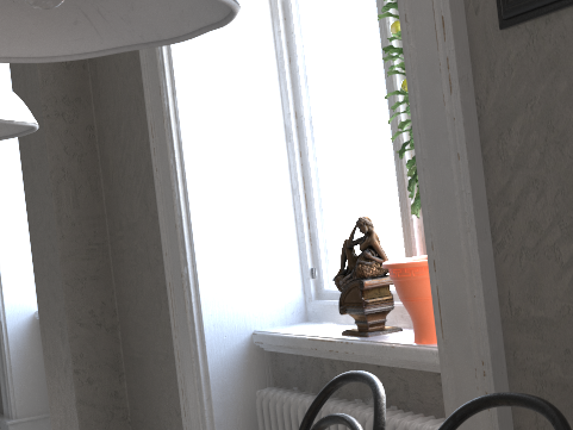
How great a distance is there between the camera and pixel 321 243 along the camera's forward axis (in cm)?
348

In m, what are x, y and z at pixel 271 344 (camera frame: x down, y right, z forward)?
(0.41, -0.05, 3.32)

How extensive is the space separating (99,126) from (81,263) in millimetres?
534

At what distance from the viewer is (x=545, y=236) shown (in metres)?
1.83

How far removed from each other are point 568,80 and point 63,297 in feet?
9.08

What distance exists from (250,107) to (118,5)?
89.7 inches

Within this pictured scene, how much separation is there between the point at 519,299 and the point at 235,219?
164 cm

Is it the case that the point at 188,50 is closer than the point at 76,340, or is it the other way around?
the point at 188,50

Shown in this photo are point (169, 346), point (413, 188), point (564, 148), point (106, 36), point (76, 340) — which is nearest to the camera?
point (106, 36)

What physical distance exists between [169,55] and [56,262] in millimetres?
1152

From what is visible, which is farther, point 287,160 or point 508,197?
point 287,160

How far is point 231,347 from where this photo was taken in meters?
3.41

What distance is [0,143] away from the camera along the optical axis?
244 inches

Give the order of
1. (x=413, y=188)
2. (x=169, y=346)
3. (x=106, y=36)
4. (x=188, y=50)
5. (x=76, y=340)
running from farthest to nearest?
(x=76, y=340) > (x=169, y=346) > (x=188, y=50) > (x=413, y=188) > (x=106, y=36)

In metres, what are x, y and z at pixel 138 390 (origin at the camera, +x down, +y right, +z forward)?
(0.66, -0.56, 4.05)

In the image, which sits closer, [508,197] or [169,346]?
[508,197]

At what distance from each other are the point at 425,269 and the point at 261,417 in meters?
1.05

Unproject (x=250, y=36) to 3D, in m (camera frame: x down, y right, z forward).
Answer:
(-0.59, -0.12, 3.50)

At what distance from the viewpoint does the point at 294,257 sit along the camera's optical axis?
3520 millimetres

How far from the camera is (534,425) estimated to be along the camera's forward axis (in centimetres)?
191

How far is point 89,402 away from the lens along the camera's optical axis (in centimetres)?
413

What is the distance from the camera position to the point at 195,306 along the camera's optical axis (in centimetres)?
338

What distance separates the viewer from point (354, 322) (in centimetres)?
295
